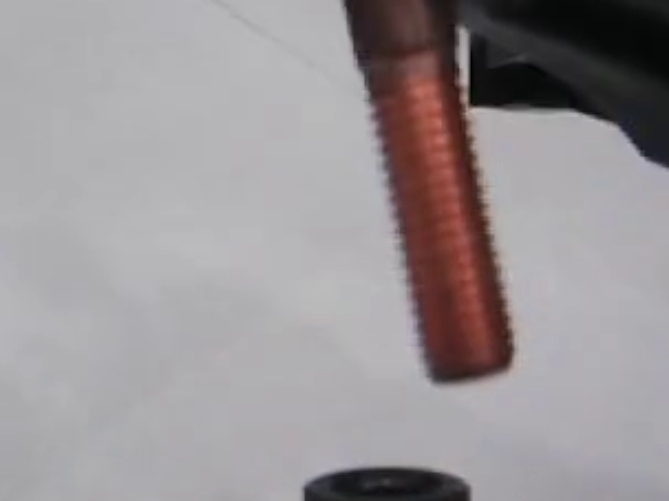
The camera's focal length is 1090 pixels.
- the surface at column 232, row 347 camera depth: 0.499 m.
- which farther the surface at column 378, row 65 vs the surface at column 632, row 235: The surface at column 632, row 235.
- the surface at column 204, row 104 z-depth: 0.655 m.
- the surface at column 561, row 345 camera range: 0.611 m.
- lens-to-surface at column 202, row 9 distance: 0.753 m.
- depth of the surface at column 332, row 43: 0.713 m.
